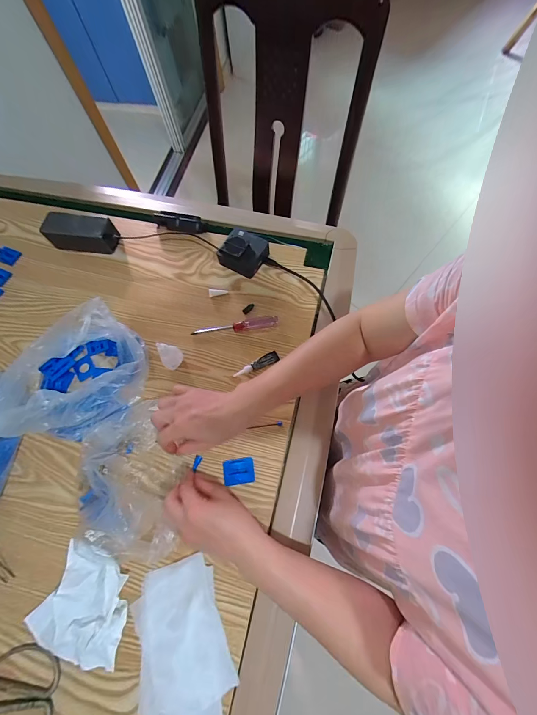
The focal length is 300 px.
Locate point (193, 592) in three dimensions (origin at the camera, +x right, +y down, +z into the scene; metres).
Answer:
(-0.098, 0.304, 0.392)

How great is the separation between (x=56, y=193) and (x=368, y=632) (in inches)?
37.45

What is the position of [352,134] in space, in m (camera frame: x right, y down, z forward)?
(0.287, -0.762, 1.006)

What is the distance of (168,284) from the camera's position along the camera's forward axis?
1.877ft

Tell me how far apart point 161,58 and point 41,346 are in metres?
1.772

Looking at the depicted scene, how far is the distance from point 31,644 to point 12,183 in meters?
0.878

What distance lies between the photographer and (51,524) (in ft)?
1.423

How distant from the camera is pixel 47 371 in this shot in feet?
1.628

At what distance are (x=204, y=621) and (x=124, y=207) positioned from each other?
0.757 metres

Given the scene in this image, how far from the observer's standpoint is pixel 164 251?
1.974 feet

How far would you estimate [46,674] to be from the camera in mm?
373

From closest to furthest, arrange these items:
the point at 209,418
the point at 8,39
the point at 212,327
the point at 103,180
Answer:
1. the point at 209,418
2. the point at 212,327
3. the point at 8,39
4. the point at 103,180

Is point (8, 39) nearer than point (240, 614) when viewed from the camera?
No

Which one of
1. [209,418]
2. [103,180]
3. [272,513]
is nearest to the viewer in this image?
[209,418]

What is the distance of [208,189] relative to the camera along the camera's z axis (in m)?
1.681

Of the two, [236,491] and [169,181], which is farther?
[169,181]

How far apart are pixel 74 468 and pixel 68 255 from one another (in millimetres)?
415

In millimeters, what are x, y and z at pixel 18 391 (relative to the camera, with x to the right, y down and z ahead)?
(-352, 47, 424)

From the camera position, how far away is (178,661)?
0.366 metres

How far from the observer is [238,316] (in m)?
0.539

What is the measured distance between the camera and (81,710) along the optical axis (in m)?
0.360

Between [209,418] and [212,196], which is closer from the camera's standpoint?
[209,418]

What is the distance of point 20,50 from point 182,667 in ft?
4.809
